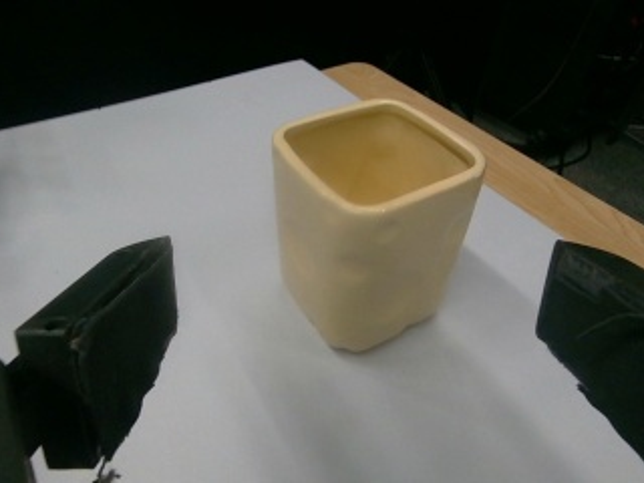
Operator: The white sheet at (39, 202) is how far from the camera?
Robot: Depth: 14 in.
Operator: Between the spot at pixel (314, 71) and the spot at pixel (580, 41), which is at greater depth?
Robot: The spot at pixel (580, 41) is further.
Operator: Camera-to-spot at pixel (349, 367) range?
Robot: 10 in.
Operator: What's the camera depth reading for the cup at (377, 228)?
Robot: Depth: 7 in.
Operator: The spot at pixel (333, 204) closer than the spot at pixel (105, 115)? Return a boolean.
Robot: true
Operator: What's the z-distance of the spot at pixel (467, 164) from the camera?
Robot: About 8 in.
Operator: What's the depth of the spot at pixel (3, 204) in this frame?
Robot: Around 13 in.
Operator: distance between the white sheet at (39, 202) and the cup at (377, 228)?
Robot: The distance is about 12 in.
